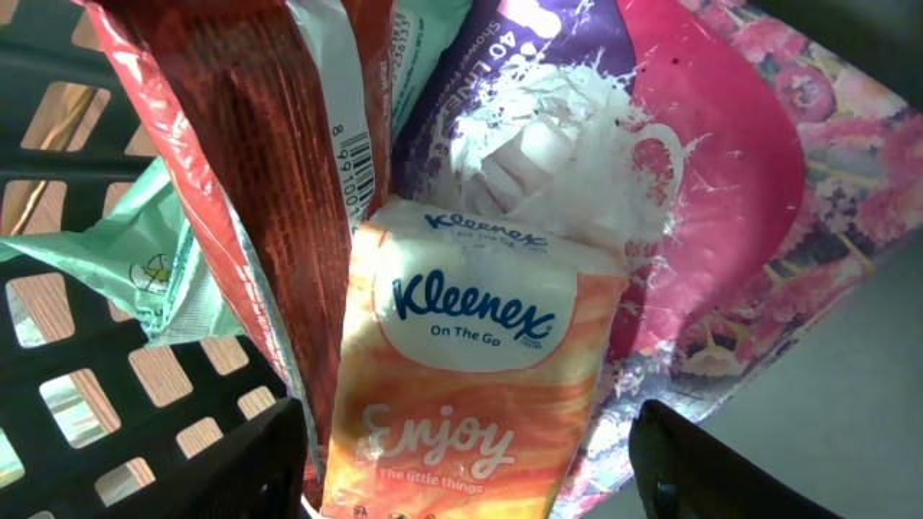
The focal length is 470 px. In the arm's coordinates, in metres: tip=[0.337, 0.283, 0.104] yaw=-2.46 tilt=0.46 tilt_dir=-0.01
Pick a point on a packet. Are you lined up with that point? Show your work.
Packet: pixel (482, 302)
Where the gripper would land: (462, 422)
Error right in the picture: about 0.004 m
Error up in the picture: about 0.026 m
Picture right, in the arm's axes = (cos(yaw), sin(yaw)) = (cos(-2.46), sin(-2.46)) = (-0.777, -0.630)
Picture up, in the arm's axes = (-sin(yaw), cos(yaw)) = (0.630, -0.777)
Move = error right * picture right + error up * picture up = 0.004 * (-0.777, -0.630) + 0.026 * (0.630, -0.777) = (0.013, -0.023) m
New position = tip + move = (0.337, 0.283) + (0.013, -0.023) = (0.350, 0.260) m
Length of the move = sqrt(0.013^2 + (-0.023)^2) = 0.026 m
Lined up (within 0.02 m)? 0.026 >= 0.02, so no
